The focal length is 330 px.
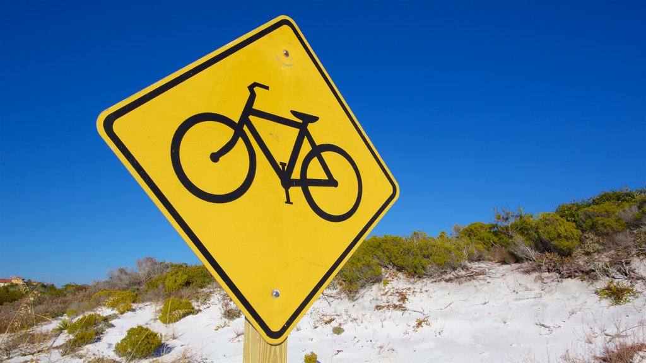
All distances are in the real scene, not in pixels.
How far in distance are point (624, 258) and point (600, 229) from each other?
113 cm

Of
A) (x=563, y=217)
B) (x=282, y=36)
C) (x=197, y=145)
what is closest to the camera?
(x=197, y=145)

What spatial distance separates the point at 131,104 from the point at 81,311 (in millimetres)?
13744

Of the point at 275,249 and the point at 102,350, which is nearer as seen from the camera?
the point at 275,249

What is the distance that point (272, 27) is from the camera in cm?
178

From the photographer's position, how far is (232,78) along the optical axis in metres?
1.53

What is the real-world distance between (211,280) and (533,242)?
11.2 m

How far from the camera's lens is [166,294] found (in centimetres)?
1224

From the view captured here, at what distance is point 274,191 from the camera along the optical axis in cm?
143

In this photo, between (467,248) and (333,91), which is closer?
(333,91)

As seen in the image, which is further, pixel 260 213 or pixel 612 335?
pixel 612 335

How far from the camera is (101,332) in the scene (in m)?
8.96

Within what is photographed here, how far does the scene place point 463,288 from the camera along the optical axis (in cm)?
801

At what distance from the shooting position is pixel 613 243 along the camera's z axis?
7.36m

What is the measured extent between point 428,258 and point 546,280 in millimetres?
2657

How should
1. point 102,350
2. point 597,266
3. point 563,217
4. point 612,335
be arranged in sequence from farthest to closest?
point 563,217
point 102,350
point 597,266
point 612,335

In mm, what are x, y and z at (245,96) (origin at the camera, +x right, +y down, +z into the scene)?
(-356, -391, 1526)

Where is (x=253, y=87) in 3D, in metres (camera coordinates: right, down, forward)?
(-0.33, -0.45, 1.57)

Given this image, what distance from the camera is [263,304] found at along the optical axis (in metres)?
1.27

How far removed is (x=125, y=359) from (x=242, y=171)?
7.66 metres

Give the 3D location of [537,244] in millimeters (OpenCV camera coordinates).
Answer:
(5292, 1562, 8156)

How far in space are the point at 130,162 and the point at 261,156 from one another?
1.64 feet

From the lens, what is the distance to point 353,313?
8430 mm
